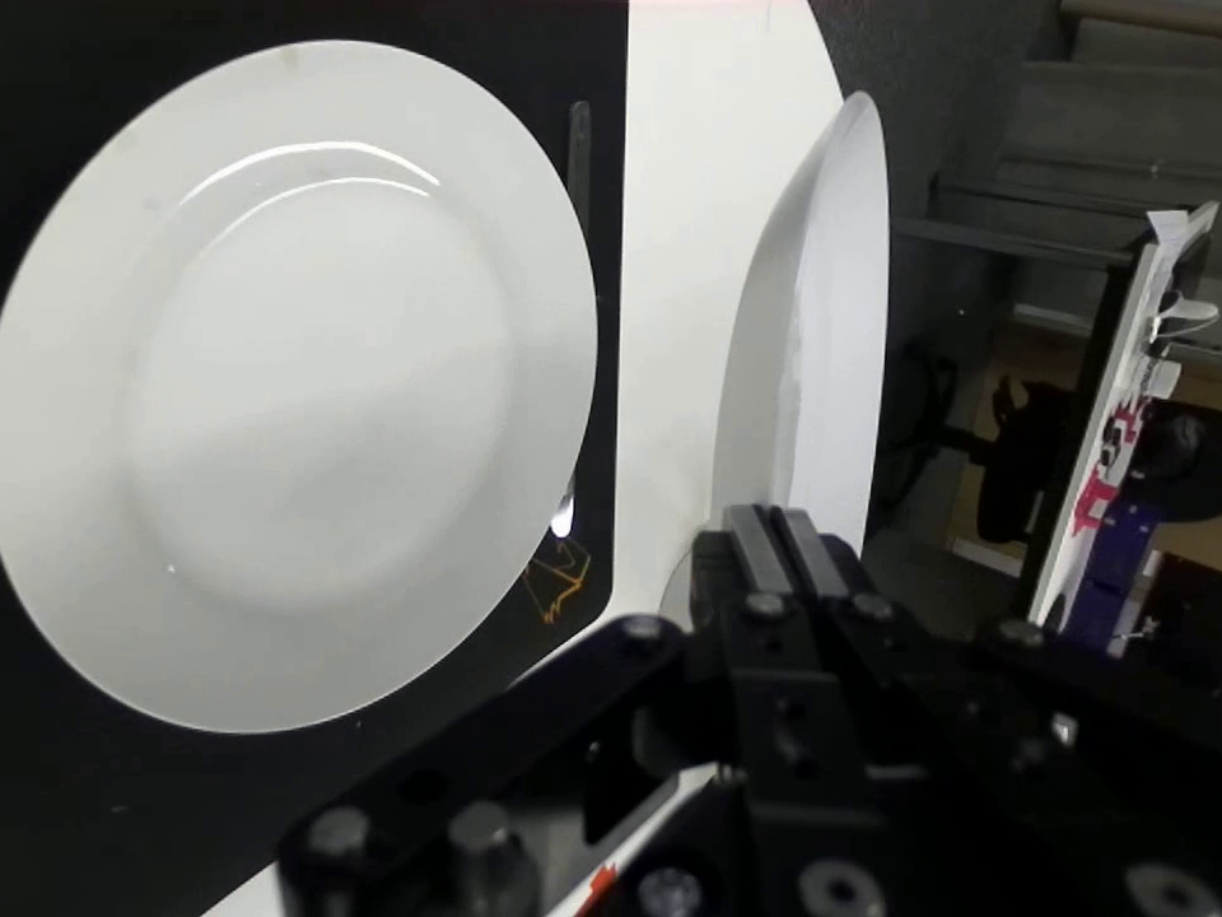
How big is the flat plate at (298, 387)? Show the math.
Real size ≈ 22.9 cm
Opposite edges: (129, 706), (448, 67)
Size in pixels = √((448 − 129)² + (706 − 67)²) = 714 px
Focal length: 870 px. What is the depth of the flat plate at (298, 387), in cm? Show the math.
Depth = focal length × real size ÷ size in pixels = 870 × 22.9 ÷ 714 = 27.9 cm
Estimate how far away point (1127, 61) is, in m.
3.08
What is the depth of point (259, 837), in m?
0.36
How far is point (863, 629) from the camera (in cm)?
12.5
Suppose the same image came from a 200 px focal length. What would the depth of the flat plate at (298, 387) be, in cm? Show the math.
Depth = focal length × real size ÷ size in pixels = 200 × 22.9 ÷ 714 = 6.4 cm
